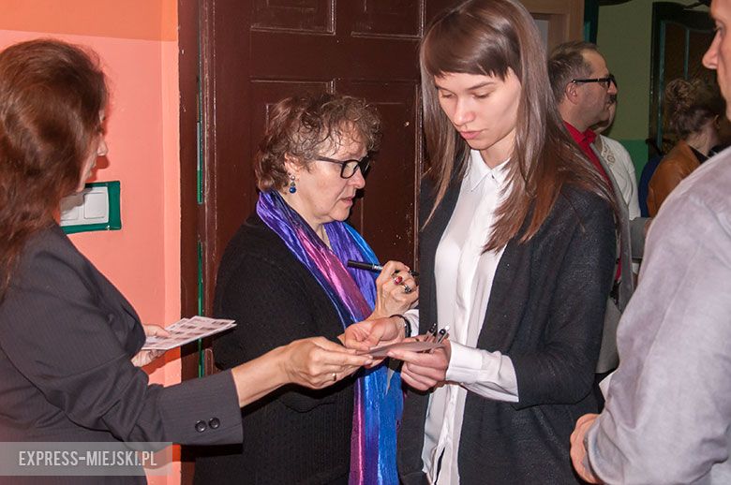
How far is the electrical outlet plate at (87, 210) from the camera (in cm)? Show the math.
Edge pixels: (61, 211), (120, 211)
True size: about 20.4 cm
Apparent size = 120 - 61 = 59 px
Focal length: about 870 px
Depth = focal length * true size / apparent size = 870 * 20.4 / 59 = 300.8 cm
